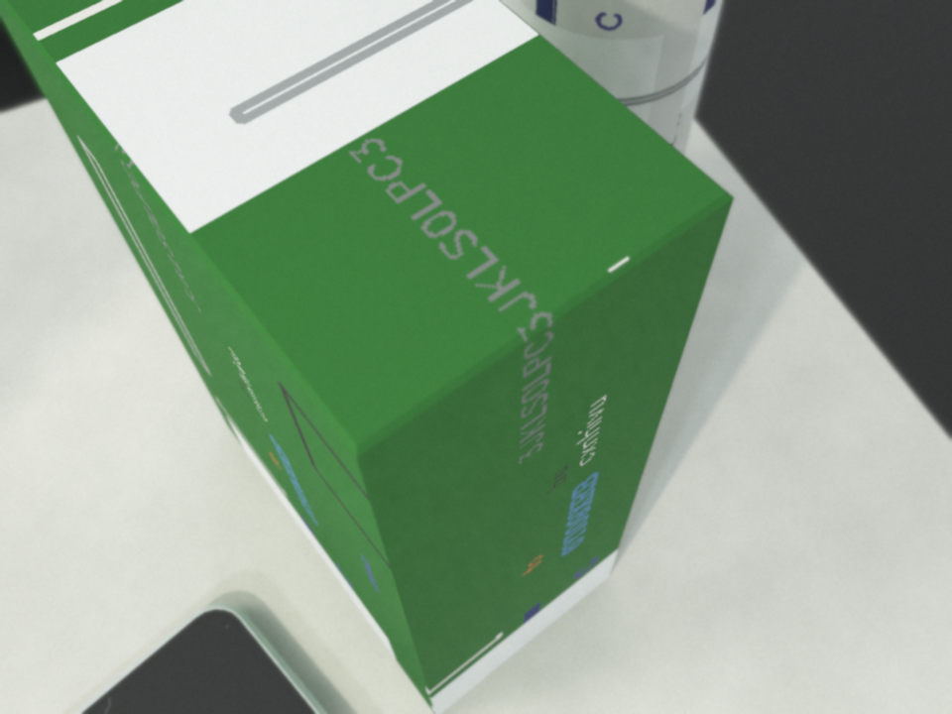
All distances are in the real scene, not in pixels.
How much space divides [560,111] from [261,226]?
43mm

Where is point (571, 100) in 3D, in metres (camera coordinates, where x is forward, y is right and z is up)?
(0.129, 0.013, 0.035)

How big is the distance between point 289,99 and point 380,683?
0.545 feet

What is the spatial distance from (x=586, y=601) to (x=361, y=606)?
0.198 ft

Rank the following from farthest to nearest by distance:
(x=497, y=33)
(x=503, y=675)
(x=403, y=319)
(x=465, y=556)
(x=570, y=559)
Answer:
(x=503, y=675) > (x=570, y=559) > (x=465, y=556) > (x=497, y=33) > (x=403, y=319)

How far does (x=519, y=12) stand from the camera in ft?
0.741

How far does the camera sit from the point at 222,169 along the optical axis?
12.4 cm

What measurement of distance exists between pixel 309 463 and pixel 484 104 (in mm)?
60

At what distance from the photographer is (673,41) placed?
219 mm

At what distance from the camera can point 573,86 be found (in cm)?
13.0

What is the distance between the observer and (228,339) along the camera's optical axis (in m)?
0.144

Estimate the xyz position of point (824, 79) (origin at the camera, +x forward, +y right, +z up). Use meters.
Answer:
(1.324, 0.483, 0.384)

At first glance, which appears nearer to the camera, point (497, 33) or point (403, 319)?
point (403, 319)

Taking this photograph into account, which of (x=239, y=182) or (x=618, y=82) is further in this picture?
(x=618, y=82)

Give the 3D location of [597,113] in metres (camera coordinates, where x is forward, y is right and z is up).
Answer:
(0.128, 0.016, 0.033)

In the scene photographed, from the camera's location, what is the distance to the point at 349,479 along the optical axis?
119 mm

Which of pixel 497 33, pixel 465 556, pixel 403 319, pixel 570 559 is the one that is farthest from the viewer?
pixel 570 559

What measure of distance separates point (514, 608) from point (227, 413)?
0.301 ft

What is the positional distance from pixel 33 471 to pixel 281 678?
0.101 m

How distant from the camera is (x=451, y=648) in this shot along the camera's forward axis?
7.78 inches

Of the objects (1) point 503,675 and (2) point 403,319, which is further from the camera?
(1) point 503,675

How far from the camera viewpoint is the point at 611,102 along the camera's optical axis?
12.9cm

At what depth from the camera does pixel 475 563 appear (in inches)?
6.46
